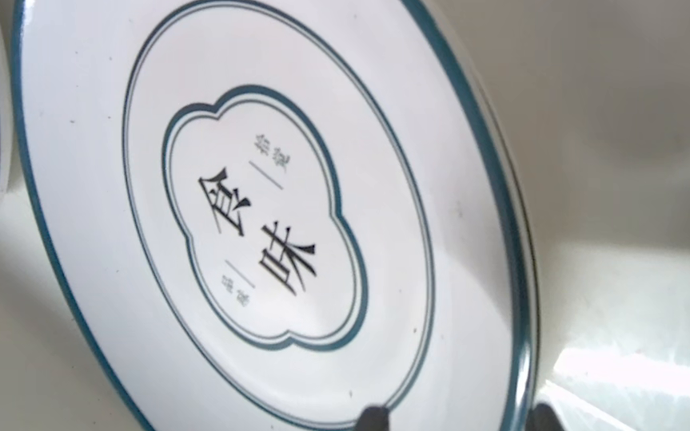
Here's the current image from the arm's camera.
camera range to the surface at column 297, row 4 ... 11.8 centimeters.
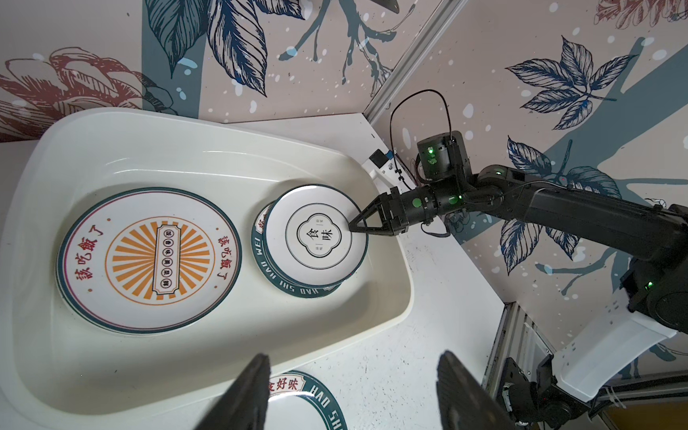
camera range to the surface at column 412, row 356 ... 49.6 centimeters.
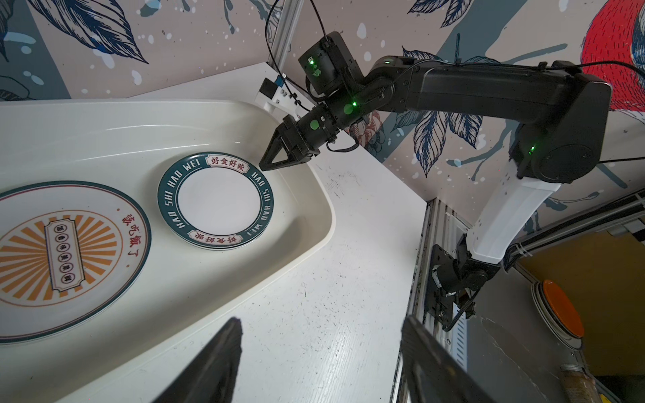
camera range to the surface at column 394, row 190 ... 70.7 centimeters.
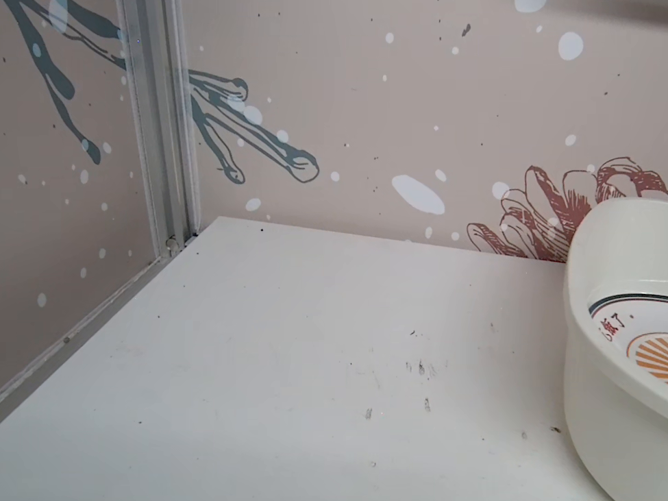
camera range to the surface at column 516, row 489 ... 23.3 centimeters.
